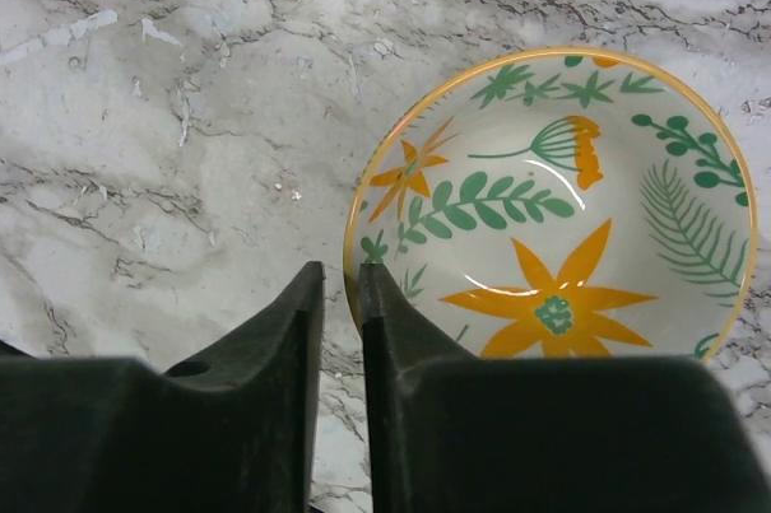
Q: What is the current distance between the fingertips and the flowered bowl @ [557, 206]?
A: 8.9 cm
